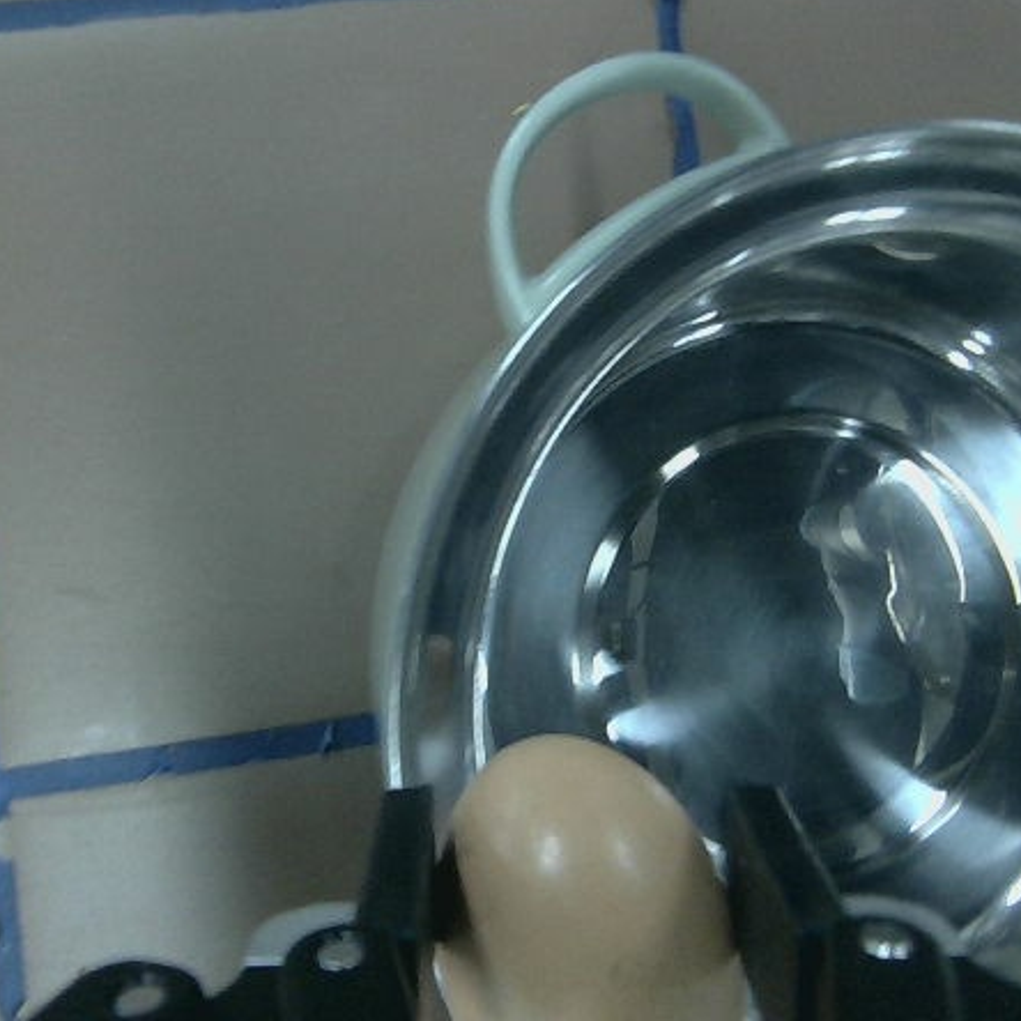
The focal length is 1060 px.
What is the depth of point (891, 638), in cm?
30.7
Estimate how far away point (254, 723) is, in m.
0.327
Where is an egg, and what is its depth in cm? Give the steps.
Pixel: (594, 918)
Edges: (458, 878), (716, 878)
Size in pixels = 716 - 458 = 258 px
Real size: about 3.6 cm
Depth = focal length * real size / size in pixels = 1060 * 3.6 / 258 = 14.8 cm
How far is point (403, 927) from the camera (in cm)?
11.9
